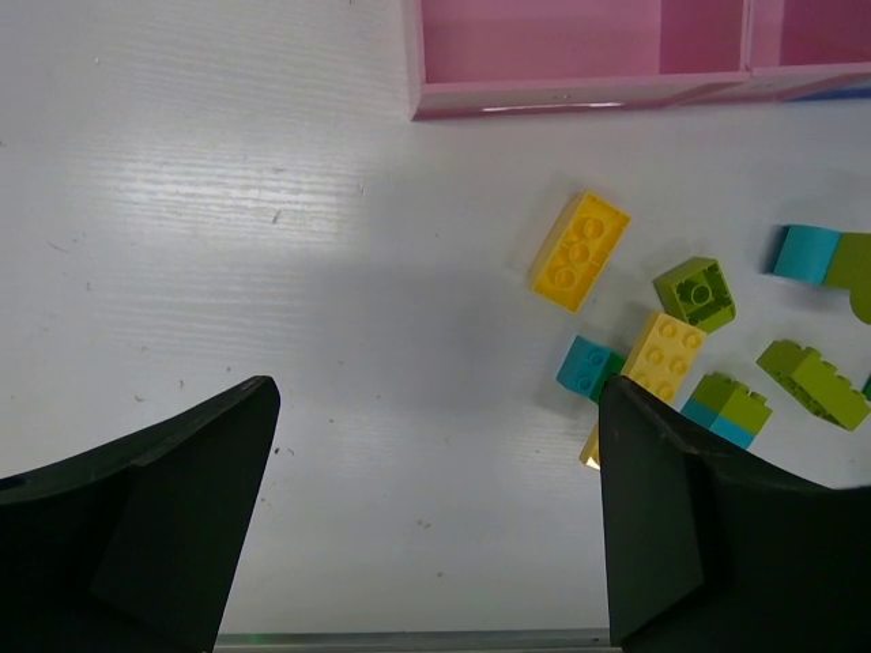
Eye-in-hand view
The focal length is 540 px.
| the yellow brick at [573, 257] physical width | 0.035m. |
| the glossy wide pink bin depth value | 0.291m. |
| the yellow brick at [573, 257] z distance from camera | 0.300m. |
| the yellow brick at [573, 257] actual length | 0.062m. |
